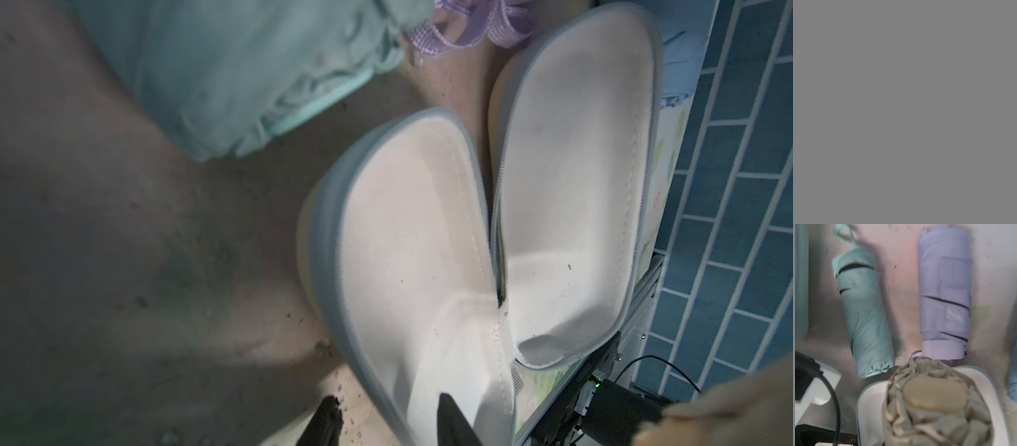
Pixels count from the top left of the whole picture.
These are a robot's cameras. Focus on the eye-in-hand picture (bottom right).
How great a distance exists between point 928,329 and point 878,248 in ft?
0.501

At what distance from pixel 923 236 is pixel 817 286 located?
7.28 inches

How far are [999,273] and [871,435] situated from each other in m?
0.235

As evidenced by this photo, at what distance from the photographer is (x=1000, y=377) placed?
0.200 meters

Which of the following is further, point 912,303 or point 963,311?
point 912,303

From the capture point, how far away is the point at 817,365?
0.149 m

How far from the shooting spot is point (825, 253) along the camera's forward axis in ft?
0.949

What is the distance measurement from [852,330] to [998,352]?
0.194m

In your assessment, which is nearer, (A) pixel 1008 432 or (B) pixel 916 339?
(A) pixel 1008 432

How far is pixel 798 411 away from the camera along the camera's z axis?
0.138 m

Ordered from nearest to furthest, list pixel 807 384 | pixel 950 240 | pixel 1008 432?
pixel 807 384, pixel 1008 432, pixel 950 240

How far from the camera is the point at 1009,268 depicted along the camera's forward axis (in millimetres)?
213

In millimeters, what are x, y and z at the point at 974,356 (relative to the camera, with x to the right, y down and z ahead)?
(94, 28, 211)

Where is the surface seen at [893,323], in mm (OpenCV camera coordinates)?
(-16, -15, 246)

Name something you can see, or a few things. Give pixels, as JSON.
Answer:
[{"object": "cream umbrella", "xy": [936, 415]}]

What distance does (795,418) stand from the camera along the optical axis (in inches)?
5.38

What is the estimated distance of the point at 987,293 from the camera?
0.217m

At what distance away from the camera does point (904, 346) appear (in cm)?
23.8
